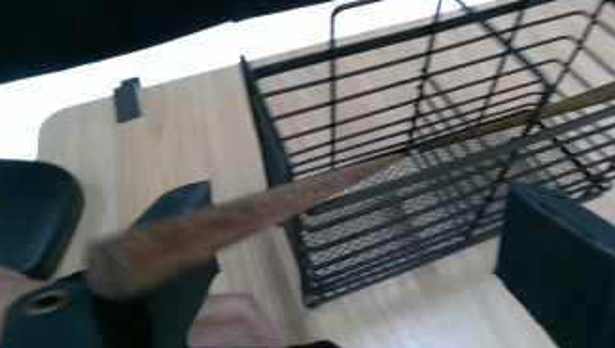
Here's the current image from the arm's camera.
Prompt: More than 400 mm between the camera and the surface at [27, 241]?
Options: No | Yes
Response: No

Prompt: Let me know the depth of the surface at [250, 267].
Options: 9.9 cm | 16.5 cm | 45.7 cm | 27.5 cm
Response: 27.5 cm

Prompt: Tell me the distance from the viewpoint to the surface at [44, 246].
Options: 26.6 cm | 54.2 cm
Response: 26.6 cm

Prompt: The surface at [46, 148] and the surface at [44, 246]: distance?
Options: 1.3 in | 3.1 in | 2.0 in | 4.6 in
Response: 4.6 in

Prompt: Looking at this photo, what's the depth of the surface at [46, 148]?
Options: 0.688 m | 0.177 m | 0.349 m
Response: 0.349 m

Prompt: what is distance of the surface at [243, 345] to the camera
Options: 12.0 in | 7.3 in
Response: 7.3 in

